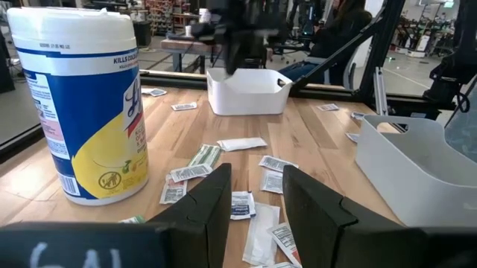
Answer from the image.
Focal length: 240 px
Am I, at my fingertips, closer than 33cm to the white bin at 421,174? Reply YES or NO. YES
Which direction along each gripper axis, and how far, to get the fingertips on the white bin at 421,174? right 19.4cm; down 7.7cm; forward 14.3cm
